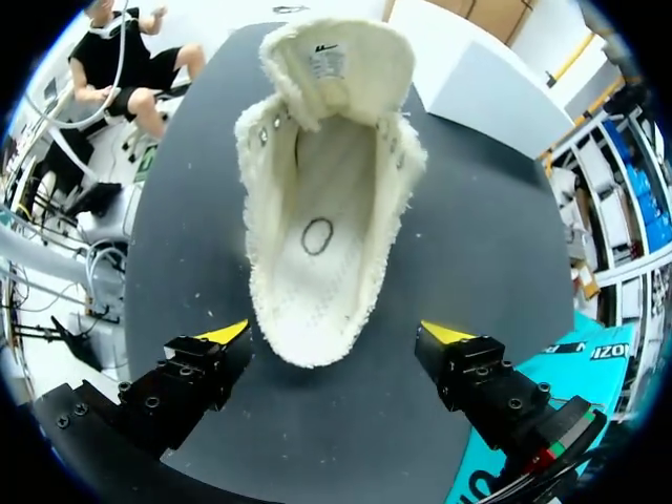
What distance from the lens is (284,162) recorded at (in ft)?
0.469

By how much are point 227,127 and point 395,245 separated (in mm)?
219

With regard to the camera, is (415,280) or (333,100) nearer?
(333,100)

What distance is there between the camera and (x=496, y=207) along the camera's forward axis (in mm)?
229

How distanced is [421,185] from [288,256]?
0.153 meters

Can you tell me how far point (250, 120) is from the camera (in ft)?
0.283

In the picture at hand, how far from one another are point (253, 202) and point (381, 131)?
0.101 metres

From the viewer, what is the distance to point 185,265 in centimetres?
15.9

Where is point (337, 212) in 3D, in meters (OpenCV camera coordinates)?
(0.001, -0.029, 0.180)

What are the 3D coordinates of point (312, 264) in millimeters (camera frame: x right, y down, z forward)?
(-18, 11, 165)

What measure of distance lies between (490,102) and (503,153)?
9.9cm

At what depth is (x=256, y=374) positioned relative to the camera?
0.147m

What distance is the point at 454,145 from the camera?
0.801 feet

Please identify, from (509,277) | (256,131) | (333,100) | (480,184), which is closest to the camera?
(256,131)

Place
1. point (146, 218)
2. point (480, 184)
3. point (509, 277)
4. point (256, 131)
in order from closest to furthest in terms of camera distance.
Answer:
point (256, 131), point (146, 218), point (509, 277), point (480, 184)

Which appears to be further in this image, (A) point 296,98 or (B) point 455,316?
(B) point 455,316

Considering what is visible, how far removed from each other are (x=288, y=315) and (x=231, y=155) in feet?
0.533

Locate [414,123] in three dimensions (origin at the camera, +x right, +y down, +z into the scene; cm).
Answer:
(10.1, -16.2, 24.2)

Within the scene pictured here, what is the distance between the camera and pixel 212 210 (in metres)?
0.175

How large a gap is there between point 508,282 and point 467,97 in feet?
0.821

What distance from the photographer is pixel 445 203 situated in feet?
0.702

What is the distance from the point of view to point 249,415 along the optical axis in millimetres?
135

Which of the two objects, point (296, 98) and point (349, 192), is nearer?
point (296, 98)
